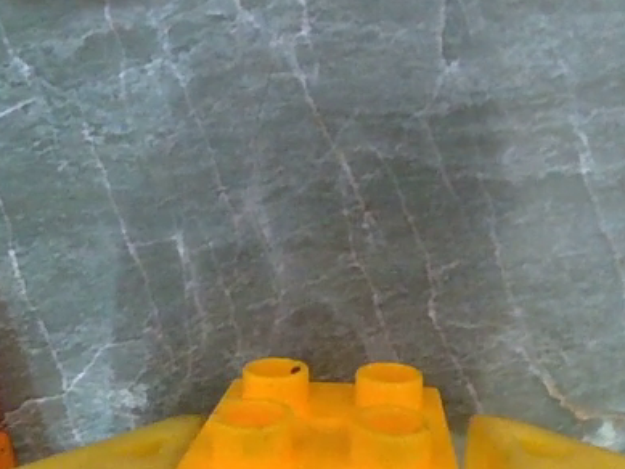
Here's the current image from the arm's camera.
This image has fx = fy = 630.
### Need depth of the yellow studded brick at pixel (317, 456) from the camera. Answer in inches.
About 2.9 inches.

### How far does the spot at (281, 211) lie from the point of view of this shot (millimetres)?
Close to 95 millimetres.

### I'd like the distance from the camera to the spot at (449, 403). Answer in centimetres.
It's 9.6 centimetres away.

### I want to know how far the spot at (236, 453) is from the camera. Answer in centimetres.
Maybe 7.2 centimetres.

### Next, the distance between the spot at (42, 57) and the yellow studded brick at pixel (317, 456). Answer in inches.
approx 2.8 inches

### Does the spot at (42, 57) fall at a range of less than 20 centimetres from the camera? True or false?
True.

